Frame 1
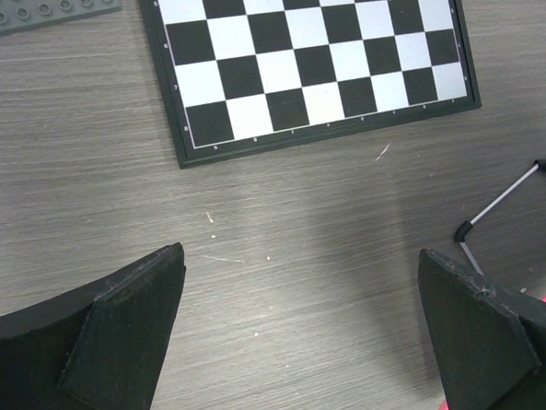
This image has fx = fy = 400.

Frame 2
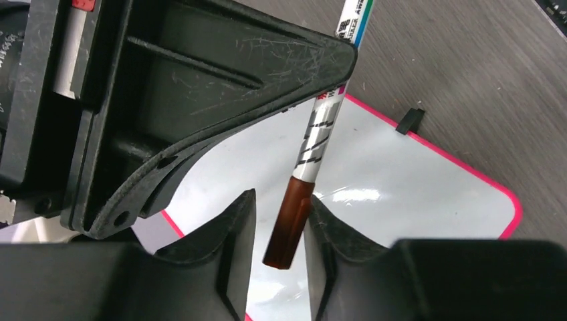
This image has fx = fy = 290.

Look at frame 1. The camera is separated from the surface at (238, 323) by 377 mm.
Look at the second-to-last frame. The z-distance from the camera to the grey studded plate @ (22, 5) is 332 mm.
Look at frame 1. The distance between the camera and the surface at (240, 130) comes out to 356 mm.
